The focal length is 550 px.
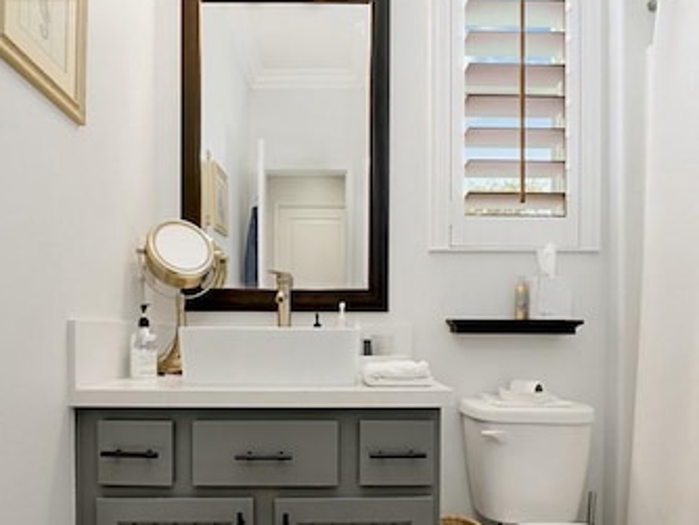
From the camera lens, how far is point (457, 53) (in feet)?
6.65

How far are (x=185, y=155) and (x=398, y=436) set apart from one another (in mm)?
1203

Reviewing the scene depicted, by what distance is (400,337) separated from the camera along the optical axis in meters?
1.82

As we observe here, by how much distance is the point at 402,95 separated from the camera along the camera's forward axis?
201cm

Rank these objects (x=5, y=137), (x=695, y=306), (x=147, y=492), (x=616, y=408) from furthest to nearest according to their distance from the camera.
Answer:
(x=616, y=408), (x=695, y=306), (x=147, y=492), (x=5, y=137)

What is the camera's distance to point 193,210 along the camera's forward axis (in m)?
1.89

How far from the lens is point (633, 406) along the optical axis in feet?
5.89

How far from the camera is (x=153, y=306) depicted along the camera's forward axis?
1.80m

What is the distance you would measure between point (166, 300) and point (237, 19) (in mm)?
978

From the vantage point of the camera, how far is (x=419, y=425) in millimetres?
1274

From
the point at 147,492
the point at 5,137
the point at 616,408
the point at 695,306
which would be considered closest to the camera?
the point at 5,137

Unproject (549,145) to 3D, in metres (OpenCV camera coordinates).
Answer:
(0.68, -0.38, 2.01)

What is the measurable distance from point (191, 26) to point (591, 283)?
5.33 feet

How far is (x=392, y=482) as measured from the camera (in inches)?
49.1

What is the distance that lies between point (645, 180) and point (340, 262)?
1.01 m

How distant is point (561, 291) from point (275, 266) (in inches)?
37.6

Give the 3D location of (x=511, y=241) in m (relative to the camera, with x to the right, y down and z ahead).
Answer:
(0.55, -0.05, 1.96)

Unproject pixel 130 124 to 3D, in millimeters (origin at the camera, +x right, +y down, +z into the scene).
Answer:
(-657, -396, 1702)

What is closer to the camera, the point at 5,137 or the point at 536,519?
the point at 5,137

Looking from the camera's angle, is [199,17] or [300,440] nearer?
[300,440]

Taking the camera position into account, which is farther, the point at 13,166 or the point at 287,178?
the point at 287,178

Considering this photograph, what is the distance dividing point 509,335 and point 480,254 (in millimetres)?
300

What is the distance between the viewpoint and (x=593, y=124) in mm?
2025
